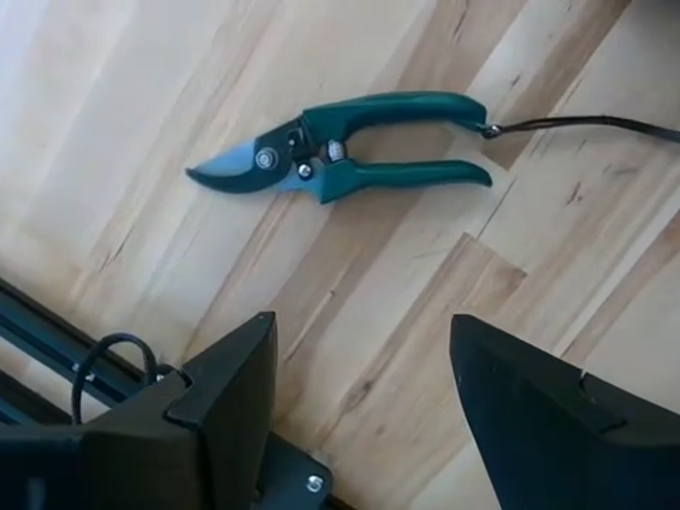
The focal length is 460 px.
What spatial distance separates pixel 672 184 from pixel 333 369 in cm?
21.8

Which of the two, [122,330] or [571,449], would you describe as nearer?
[571,449]

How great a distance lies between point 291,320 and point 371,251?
0.209 ft

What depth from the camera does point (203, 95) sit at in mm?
261

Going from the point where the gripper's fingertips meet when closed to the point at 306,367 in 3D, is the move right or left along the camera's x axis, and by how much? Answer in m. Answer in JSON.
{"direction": "left", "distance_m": 0.026}

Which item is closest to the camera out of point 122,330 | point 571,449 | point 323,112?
point 571,449

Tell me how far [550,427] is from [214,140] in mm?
239

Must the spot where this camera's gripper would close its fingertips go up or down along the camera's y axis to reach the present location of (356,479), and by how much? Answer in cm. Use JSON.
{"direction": "down", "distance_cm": 12.1}

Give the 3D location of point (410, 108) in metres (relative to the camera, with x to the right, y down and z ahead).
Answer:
(0.037, -0.078, 0.247)

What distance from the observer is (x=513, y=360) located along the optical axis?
8.0 cm

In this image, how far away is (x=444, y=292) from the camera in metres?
0.271

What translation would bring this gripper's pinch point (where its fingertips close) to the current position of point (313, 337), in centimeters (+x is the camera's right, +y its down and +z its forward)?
(-2.1, 3.0, 16.6)

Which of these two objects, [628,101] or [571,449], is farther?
[628,101]

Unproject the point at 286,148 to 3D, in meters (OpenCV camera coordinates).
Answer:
(-0.030, -0.059, 0.252)

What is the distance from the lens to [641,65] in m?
0.254

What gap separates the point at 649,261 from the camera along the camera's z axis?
0.876ft

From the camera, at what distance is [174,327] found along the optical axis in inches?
10.89

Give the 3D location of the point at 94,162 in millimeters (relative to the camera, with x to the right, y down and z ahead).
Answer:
(-146, -55, 266)

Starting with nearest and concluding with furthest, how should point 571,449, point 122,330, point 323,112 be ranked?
point 571,449 → point 323,112 → point 122,330

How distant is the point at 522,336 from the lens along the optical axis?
274 millimetres

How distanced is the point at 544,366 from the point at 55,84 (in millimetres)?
296

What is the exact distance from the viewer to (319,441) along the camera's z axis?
0.283 metres

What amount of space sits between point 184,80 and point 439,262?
0.593 feet

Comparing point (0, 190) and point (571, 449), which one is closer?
point (571, 449)

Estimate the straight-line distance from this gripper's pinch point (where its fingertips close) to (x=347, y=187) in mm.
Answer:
155

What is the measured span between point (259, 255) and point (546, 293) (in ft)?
0.553

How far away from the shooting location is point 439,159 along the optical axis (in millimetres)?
262
